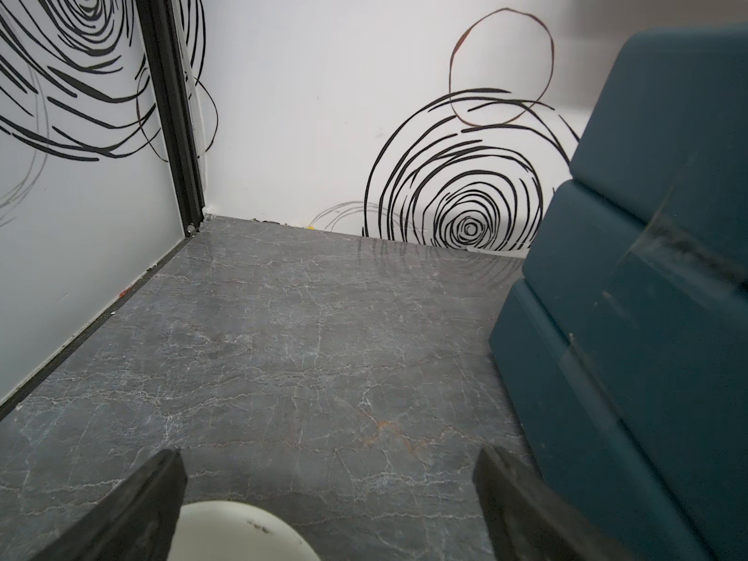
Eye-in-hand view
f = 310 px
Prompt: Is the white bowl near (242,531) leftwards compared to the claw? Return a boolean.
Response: true

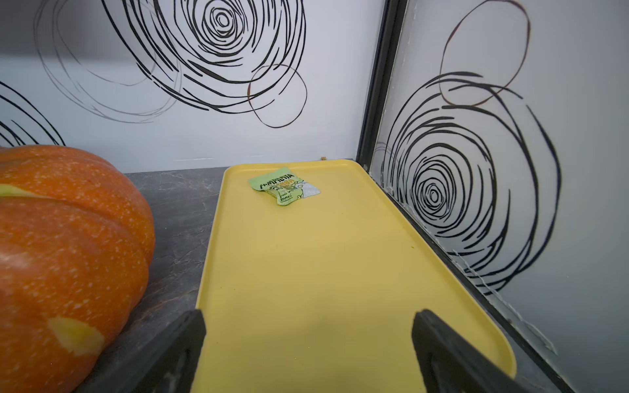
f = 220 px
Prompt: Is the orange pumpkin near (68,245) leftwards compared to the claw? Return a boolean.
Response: true

